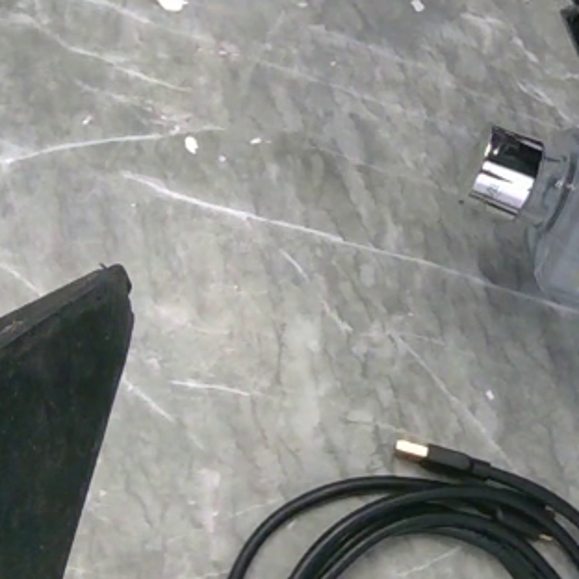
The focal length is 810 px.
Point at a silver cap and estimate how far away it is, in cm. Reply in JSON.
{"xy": [511, 164], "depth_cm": 29.7}
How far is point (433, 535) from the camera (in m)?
0.32
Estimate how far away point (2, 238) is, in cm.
32.8
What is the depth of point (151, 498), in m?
0.30
